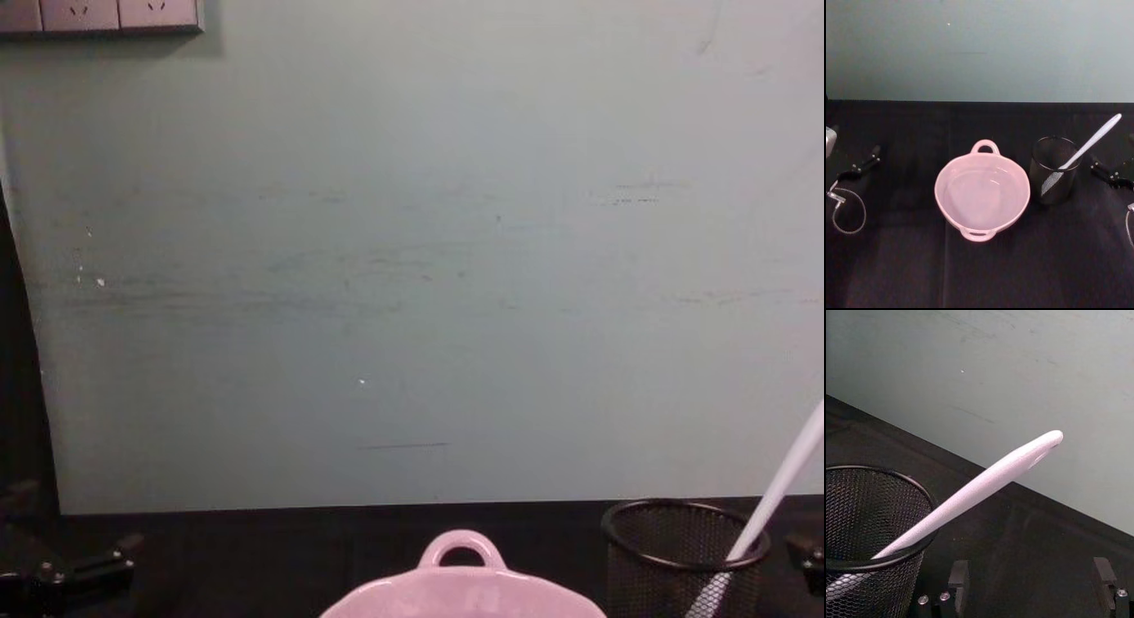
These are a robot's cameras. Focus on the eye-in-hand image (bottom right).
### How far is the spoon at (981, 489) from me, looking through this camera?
around 0.126 meters

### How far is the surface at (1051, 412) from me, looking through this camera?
around 0.686 meters

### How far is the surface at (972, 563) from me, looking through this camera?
around 0.305 meters

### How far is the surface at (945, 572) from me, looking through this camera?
around 0.292 meters

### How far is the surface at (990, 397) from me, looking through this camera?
around 0.729 meters

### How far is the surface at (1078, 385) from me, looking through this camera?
around 0.641 meters

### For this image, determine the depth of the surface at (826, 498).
around 0.203 meters

